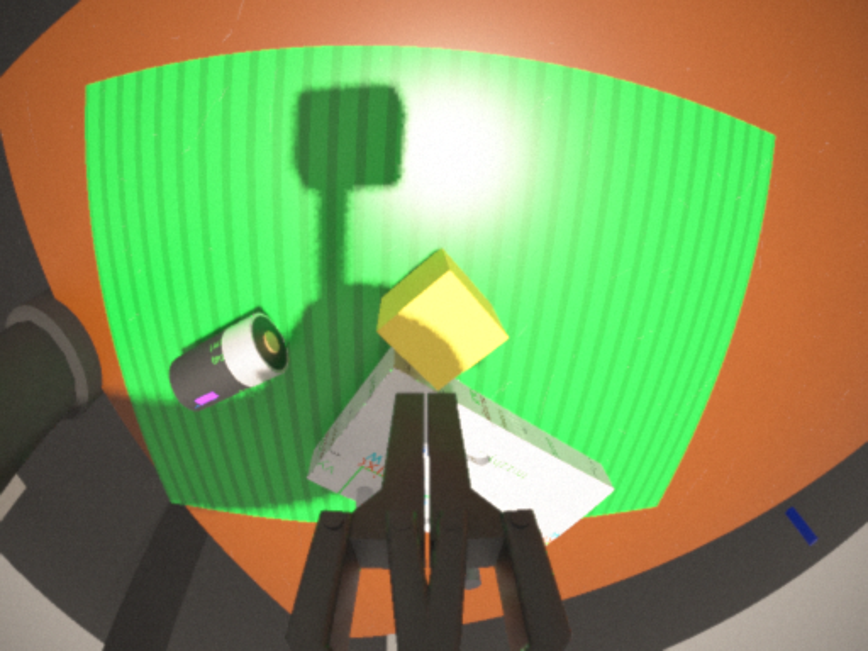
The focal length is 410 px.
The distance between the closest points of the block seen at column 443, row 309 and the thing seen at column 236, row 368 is 5.7 centimetres.
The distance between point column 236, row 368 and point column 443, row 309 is 10.3 centimetres.
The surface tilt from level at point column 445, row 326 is 0 degrees.
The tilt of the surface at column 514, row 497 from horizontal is 0 degrees.
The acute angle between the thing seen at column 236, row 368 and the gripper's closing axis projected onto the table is 24 degrees.
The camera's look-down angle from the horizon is 65 degrees.
